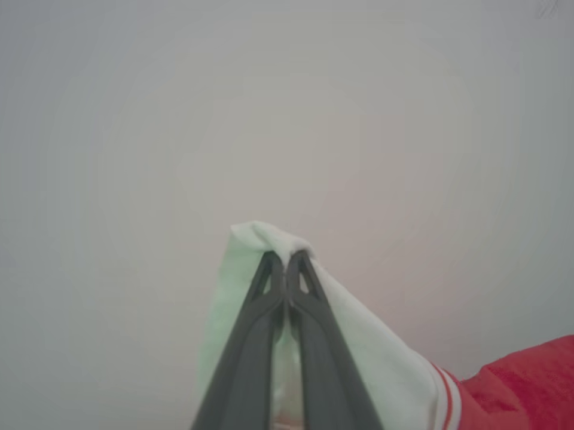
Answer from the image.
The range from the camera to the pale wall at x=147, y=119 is 25 centimeters.
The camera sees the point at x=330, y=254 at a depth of 28 centimeters.
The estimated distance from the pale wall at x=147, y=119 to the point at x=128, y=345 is 20 centimeters.
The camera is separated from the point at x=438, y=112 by 28 centimeters.
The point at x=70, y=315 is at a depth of 25 centimeters.
